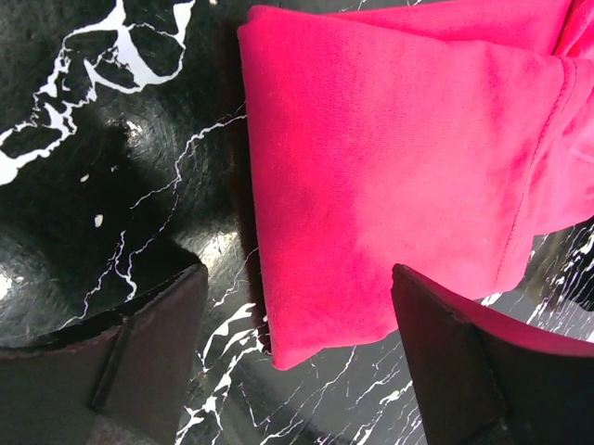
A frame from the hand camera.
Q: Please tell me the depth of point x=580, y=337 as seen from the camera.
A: Approx. 21.8in.
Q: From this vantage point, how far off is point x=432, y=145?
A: Approx. 6.8in.
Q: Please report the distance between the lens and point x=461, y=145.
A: Approx. 7.2in.
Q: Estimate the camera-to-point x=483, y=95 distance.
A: Approx. 7.0in.
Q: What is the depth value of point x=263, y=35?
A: Approx. 4.6in.
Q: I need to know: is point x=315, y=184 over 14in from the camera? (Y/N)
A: N.
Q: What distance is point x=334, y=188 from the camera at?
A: Approx. 5.9in.
